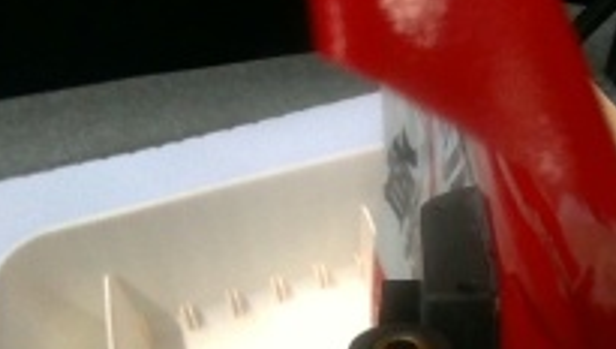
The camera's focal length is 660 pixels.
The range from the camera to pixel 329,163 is 0.33 metres.
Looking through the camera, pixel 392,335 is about 0.07 metres away.
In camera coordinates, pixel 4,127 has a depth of 1.52 metres.
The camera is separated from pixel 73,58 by 1.43 metres.
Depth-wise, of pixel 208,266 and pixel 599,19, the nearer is pixel 208,266.
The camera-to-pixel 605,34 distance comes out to 1.53 metres.
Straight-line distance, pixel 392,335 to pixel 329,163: 0.25 metres.
